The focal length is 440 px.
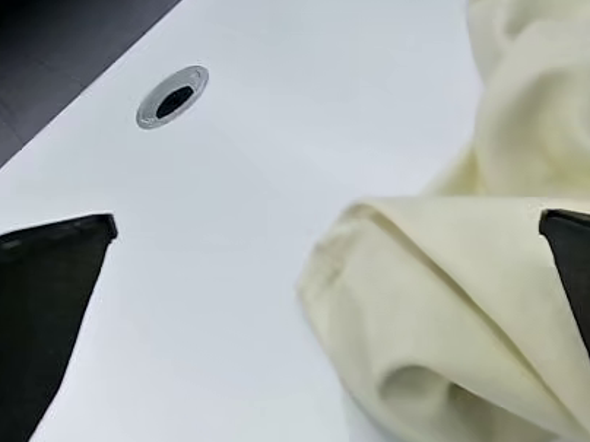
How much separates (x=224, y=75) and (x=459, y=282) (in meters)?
0.289

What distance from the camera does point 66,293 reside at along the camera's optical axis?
0.296 ft

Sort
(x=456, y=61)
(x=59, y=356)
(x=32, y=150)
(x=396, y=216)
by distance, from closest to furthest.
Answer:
1. (x=59, y=356)
2. (x=396, y=216)
3. (x=456, y=61)
4. (x=32, y=150)

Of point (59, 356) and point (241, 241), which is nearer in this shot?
point (59, 356)

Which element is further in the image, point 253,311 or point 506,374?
point 253,311

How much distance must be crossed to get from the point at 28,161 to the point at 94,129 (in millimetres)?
72

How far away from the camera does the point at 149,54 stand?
17.52 inches

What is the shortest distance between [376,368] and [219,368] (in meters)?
0.081

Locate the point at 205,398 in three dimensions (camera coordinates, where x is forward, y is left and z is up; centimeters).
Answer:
(19.2, 3.6, -7.4)

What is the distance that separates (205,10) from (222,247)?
0.296m

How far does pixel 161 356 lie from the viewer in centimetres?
22.2

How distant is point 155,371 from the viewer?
0.219 m

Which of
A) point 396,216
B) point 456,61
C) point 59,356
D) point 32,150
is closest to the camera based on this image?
point 59,356

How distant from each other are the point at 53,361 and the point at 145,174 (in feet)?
0.875

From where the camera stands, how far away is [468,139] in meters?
0.192

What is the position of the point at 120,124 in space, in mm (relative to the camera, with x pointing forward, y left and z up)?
(396, 144, 81)

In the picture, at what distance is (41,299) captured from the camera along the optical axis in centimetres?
8.2

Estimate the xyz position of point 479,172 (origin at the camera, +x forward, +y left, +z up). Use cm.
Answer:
(17.6, -7.7, 2.0)

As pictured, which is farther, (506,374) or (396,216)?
(396,216)

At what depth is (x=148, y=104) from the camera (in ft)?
1.293

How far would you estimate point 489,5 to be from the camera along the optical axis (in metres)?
0.235

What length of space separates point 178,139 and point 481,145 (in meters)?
0.236

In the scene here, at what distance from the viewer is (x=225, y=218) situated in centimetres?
26.1
